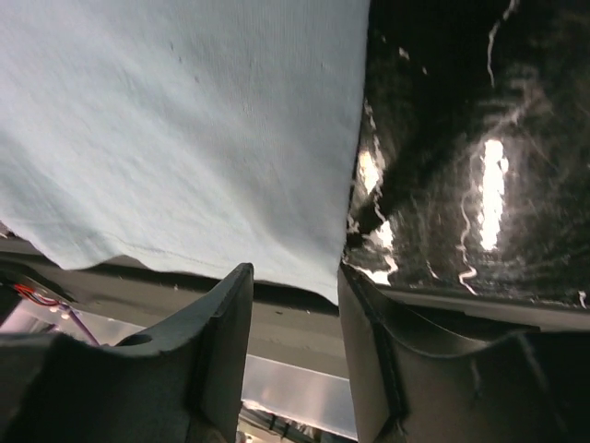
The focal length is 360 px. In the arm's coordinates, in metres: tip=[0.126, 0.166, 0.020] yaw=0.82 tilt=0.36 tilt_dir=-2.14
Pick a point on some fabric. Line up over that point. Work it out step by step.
Fabric: pixel (179, 134)
Where the gripper would land: (303, 250)
Error right in the picture ≈ -0.046 m
Error up in the picture ≈ 0.050 m
Picture right, in the arm's axes = (cos(yaw), sin(yaw)) = (cos(0.82), sin(0.82)) = (0.682, 0.731)
Picture up, in the arm's axes = (-sin(yaw), cos(yaw)) = (-0.731, 0.682)
Move = error right · picture right + error up · picture up = -0.046 · (0.682, 0.731) + 0.050 · (-0.731, 0.682) = (-0.068, 0.000) m
New position = tip + move = (0.126, 0.166) + (-0.068, 0.000) = (0.058, 0.166) m
Length of the move = √((-0.068)² + 0.000²) = 0.068 m
Lined up before the move (within 0.02 m)? 0.068 ≥ 0.02, so no
